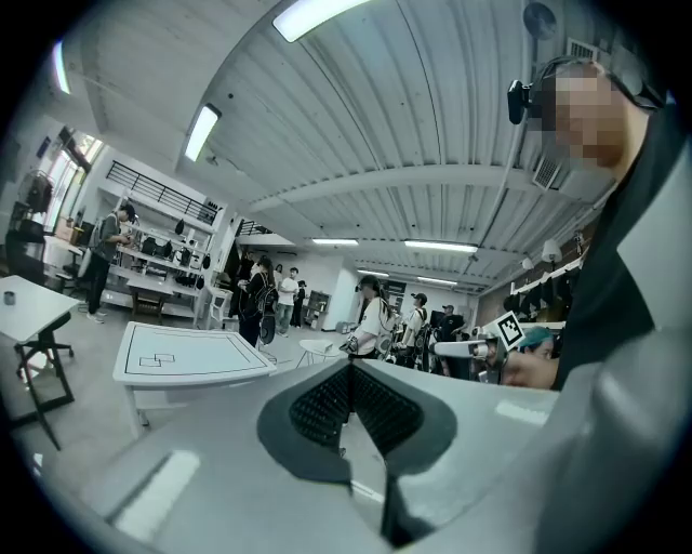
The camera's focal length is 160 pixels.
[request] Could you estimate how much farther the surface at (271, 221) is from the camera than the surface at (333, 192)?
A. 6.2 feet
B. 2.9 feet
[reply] A. 6.2 feet
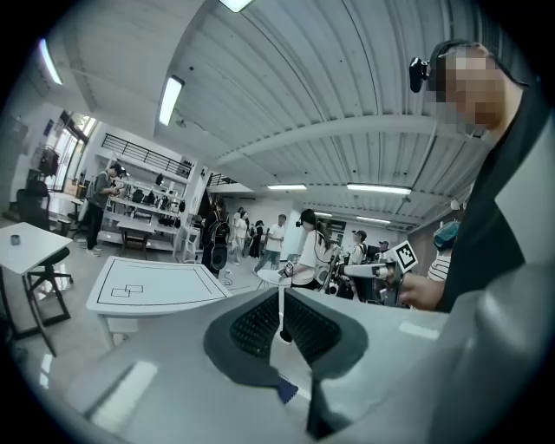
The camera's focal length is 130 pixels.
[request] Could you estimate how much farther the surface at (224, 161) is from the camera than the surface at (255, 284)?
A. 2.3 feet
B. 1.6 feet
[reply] B. 1.6 feet
